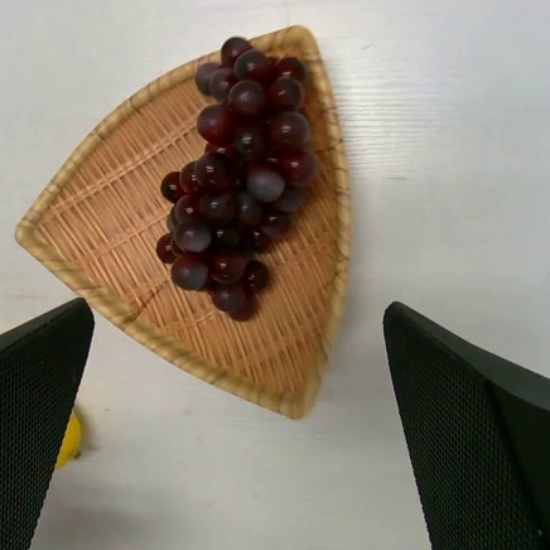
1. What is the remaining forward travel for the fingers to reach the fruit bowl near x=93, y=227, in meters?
~0.144 m
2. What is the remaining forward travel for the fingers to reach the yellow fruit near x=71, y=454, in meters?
~0.031 m
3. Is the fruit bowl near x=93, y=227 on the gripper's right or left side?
left
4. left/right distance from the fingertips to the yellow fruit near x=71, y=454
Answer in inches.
5.2 in left
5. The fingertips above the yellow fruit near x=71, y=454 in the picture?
yes
